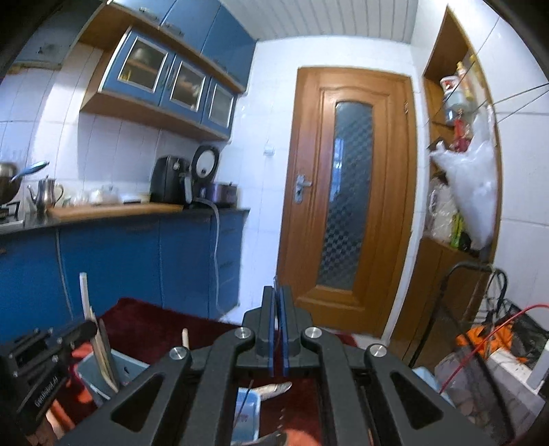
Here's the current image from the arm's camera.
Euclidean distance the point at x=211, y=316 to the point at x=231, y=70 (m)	1.735
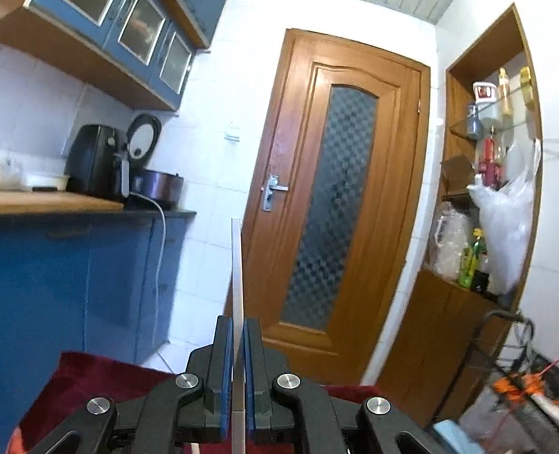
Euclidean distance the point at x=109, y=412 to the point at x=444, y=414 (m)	0.815
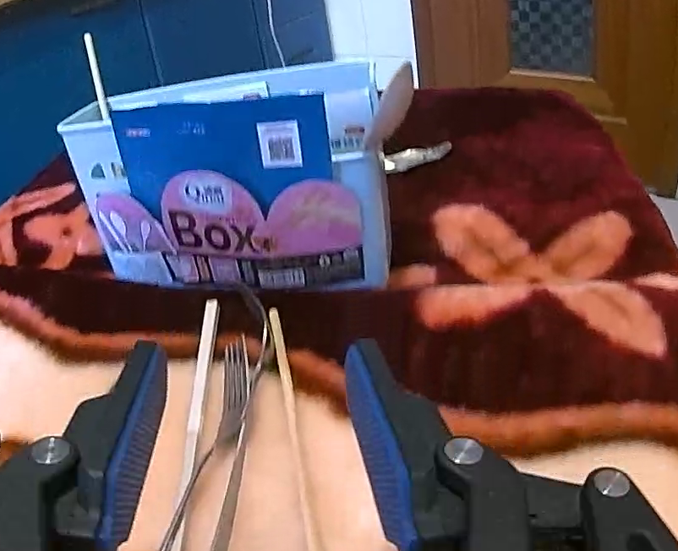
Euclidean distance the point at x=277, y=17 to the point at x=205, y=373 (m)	1.295
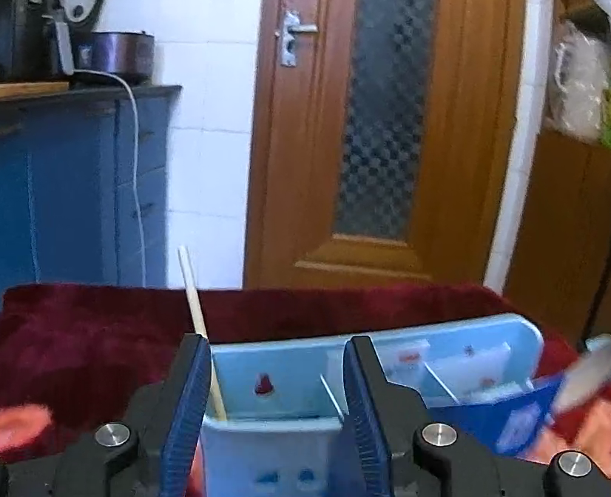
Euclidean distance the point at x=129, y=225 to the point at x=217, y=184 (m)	0.380
